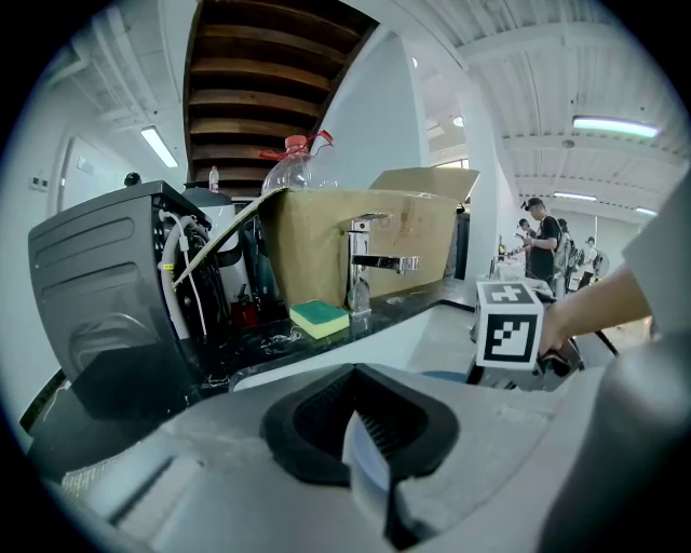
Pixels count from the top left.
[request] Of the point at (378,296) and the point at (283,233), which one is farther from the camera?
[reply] the point at (378,296)
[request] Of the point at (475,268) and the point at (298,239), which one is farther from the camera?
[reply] the point at (475,268)
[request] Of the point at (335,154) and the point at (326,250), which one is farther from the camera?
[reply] the point at (335,154)
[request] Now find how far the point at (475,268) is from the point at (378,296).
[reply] 131.6cm
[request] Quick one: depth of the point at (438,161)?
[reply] 379.7cm
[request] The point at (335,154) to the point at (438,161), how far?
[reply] 437.9cm
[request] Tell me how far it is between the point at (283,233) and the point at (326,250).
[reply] 9.3cm
